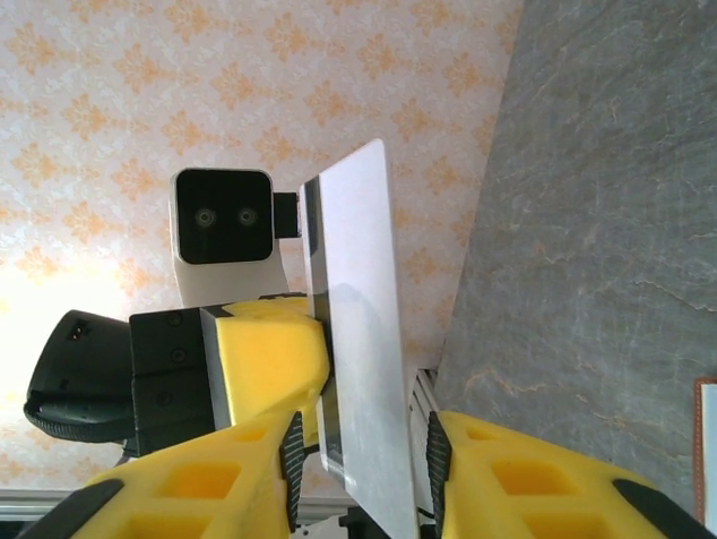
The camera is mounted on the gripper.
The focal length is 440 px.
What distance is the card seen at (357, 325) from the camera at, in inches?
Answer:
4.2 inches.
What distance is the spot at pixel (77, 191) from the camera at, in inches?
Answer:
23.8 inches.
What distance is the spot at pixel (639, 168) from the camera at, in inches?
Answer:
12.4 inches.
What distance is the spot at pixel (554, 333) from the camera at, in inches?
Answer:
15.6 inches.
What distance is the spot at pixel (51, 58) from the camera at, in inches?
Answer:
21.8 inches.
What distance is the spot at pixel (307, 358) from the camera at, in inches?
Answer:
4.8 inches.
